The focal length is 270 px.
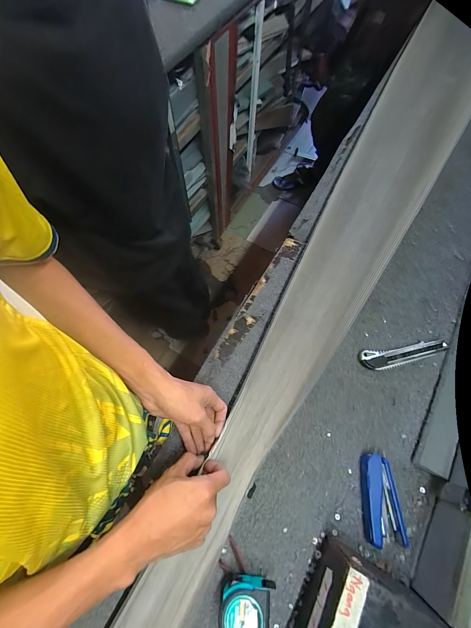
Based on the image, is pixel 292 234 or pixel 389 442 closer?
pixel 389 442

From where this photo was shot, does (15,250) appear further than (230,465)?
No

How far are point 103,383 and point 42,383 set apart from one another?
0.092 m

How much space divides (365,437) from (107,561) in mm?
372

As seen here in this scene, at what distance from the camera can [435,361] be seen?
0.458 metres

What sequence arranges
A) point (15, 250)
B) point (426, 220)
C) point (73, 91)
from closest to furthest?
1. point (15, 250)
2. point (73, 91)
3. point (426, 220)

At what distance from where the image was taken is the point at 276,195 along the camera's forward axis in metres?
1.884

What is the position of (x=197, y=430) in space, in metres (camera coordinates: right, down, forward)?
(-0.059, 0.183, 0.421)

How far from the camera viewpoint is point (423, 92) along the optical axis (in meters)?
0.824

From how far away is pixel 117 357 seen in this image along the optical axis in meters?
0.345

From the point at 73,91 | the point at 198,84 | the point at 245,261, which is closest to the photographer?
the point at 73,91

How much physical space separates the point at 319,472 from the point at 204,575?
0.207 metres

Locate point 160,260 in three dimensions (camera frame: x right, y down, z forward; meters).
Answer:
(-0.197, -0.141, 0.707)

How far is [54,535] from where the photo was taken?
0.796ft

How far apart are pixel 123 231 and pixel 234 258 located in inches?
45.13

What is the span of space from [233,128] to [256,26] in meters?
0.298

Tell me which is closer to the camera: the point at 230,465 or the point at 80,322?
the point at 80,322

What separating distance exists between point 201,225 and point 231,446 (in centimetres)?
123.9

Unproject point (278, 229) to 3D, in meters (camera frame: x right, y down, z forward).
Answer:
(0.279, -0.548, 1.740)

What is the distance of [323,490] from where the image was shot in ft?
1.315

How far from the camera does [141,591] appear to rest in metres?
0.347

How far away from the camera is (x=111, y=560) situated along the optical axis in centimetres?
26.9

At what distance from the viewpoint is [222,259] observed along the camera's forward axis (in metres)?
1.659
